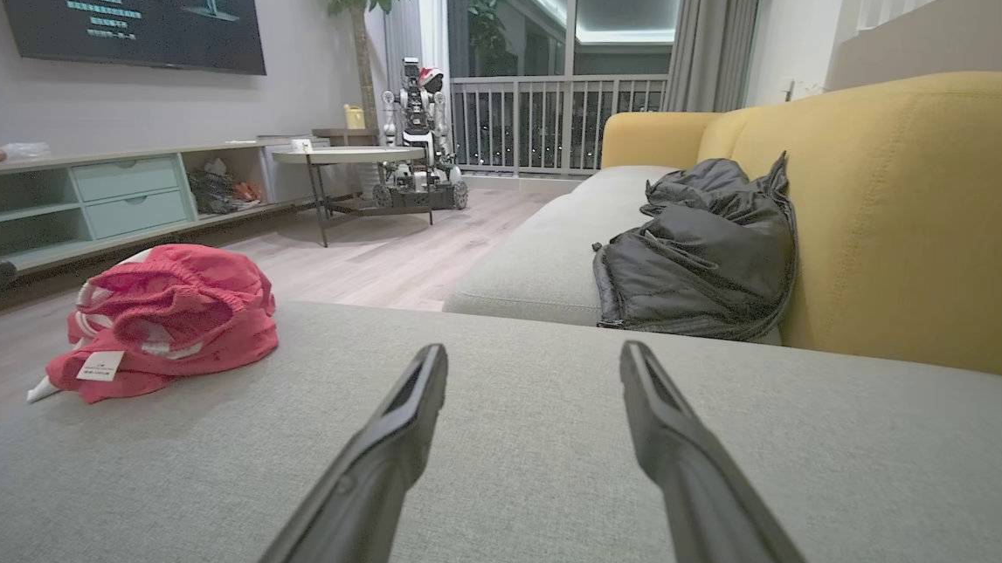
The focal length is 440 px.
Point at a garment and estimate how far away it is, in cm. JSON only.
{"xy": [174, 308], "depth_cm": 35.8}
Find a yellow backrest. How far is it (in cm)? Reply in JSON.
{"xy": [939, 164], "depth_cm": 48.1}
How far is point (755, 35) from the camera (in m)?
2.980
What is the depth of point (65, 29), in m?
1.661
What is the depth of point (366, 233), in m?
2.462
